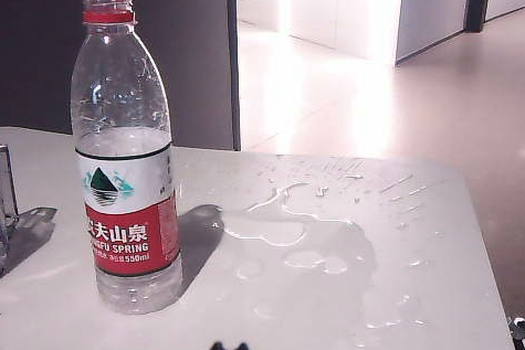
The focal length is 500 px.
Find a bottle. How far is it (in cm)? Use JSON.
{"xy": [117, 101], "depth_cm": 31.9}
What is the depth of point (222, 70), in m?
2.723
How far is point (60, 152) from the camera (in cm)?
70.3
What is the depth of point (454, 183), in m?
0.615
